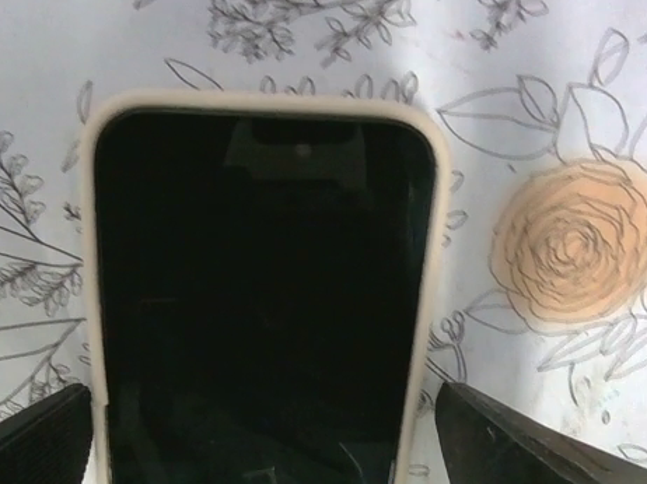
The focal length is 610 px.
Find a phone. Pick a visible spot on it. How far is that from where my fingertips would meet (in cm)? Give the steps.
Where the fingertips would meet: at (265, 397), depth ≈ 14.9 cm
Phone: at (265, 197), depth ≈ 13.2 cm
Forward = object depth − fingertip depth = 13.2 − 14.9 = -1.7 cm
Right of the fingertips ≈ 0.0 cm
Down from the fingertips ≈ -4.5 cm
Distance = √(forward² + right² + down²) = √((-1.7)² + 0.0² + (-4.5)²) = 4.8 cm
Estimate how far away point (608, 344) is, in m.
0.147
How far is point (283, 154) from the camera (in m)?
0.129
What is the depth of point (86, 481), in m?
0.162
